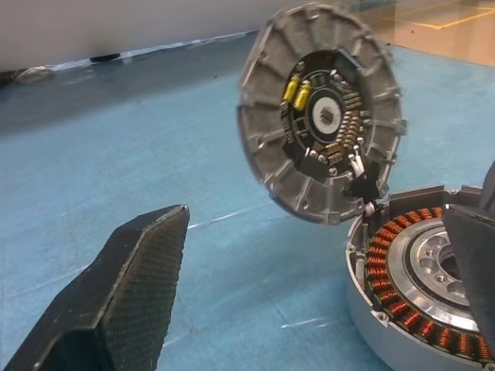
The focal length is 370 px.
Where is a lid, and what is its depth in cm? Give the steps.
Position in the image: (322, 126)
Opposite edges: (287, 10), (352, 218)
Size in the image = sqrt((352 - 287)^2 + (218 - 10)^2) = 218 px
True size ≈ 8.9 cm
Depth = focal length * true size / size in the image = 370 * 8.9 / 218 = 15.1 cm
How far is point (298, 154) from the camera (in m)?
0.151
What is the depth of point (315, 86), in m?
0.155
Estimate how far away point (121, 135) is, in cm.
35.3
